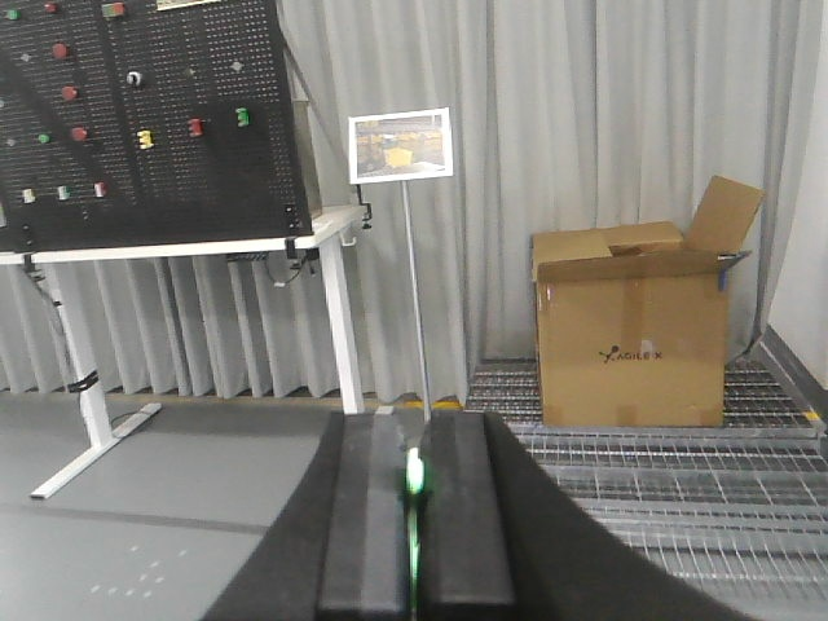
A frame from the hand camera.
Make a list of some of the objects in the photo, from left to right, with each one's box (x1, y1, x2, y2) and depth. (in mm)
1. white table: [0, 206, 364, 499]; 1826 mm
2. black pegboard: [0, 0, 312, 251]; 1727 mm
3. gray curtain: [0, 0, 823, 400]; 2174 mm
4. cardboard box: [533, 176, 763, 427]; 1715 mm

